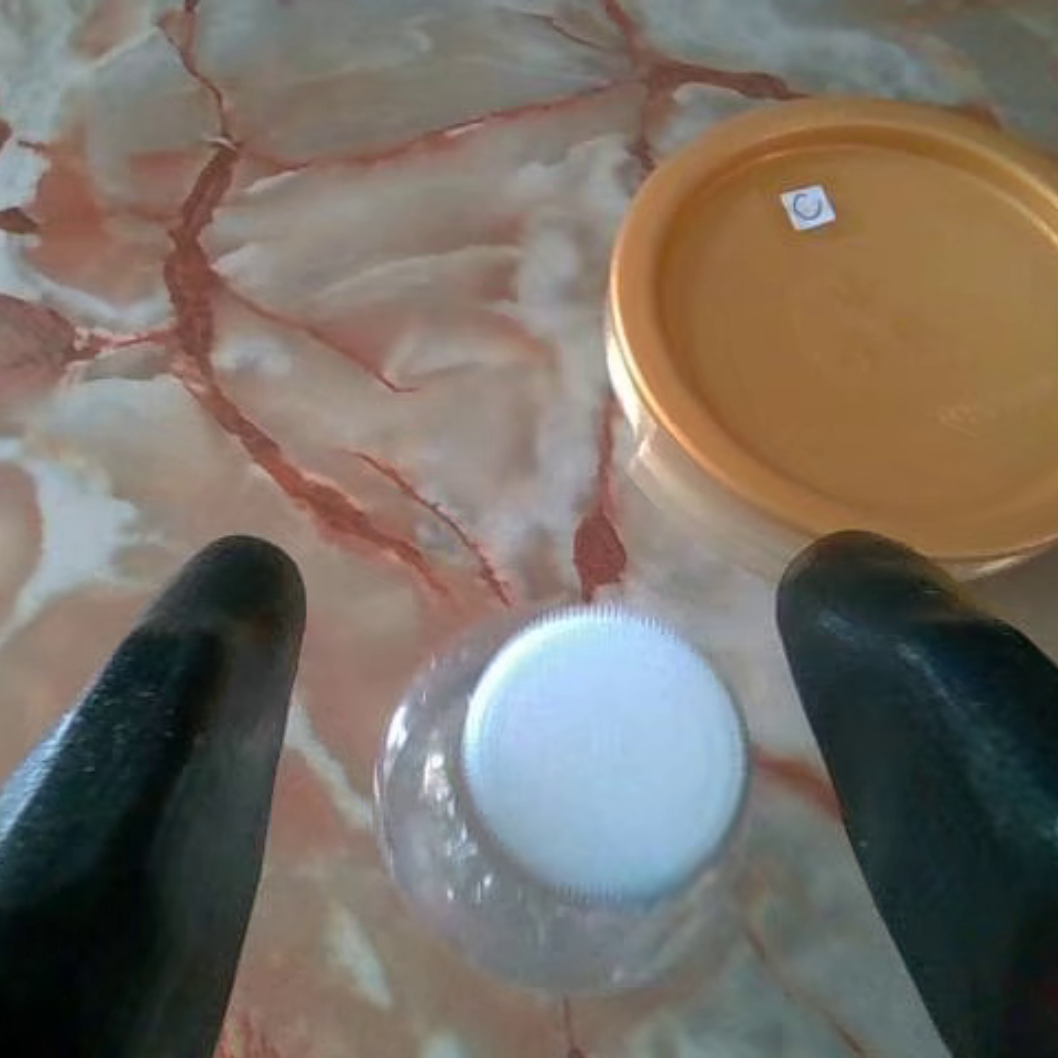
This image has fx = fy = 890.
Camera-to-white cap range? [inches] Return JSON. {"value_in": 3.4}
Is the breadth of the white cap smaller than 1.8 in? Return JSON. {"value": true}
